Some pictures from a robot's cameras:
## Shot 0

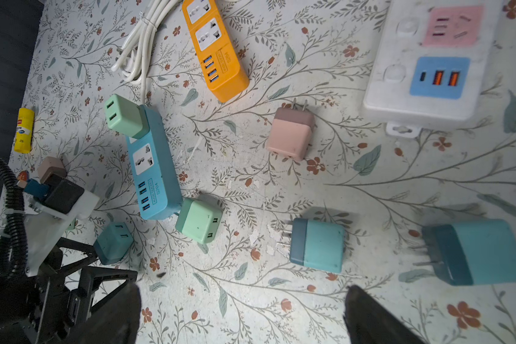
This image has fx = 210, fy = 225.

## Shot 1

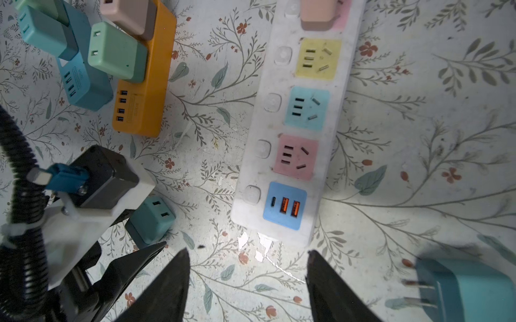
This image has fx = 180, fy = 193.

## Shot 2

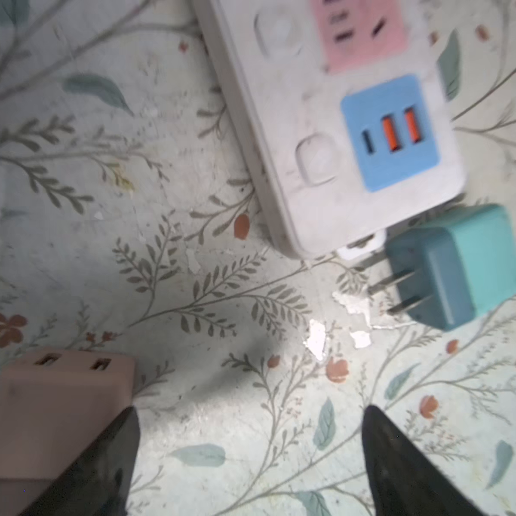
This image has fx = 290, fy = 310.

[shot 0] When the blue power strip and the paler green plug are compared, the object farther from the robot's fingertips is the blue power strip.
